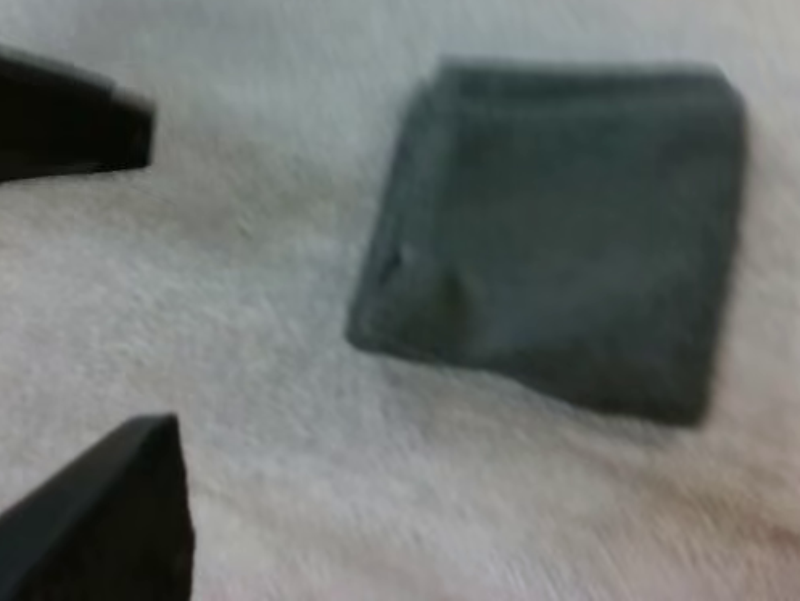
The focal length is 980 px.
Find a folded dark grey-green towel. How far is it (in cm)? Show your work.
Pixel: (564, 232)
Edge pixels: (385, 190), (733, 255)
Size in pixels = √((733 - 385)² + (255 - 190)²) = 354 px
Real size ≈ 15.4 cm
Distance from the camera = focal length × real size / size in pixels = 980 × 15.4 / 354 = 42.6 cm
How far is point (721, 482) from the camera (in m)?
0.374
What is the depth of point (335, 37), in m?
0.479
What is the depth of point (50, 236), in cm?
47.8
